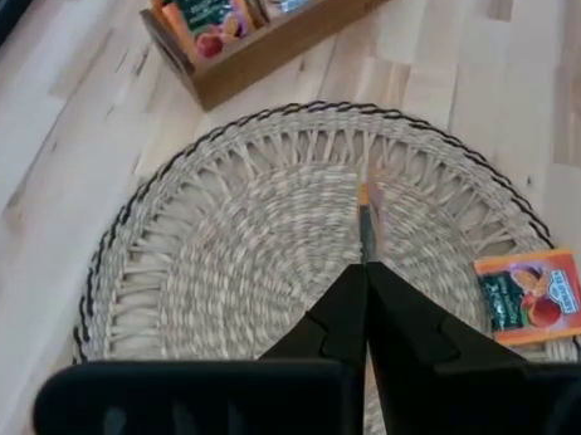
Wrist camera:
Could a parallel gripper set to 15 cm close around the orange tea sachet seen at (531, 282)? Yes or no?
Yes.
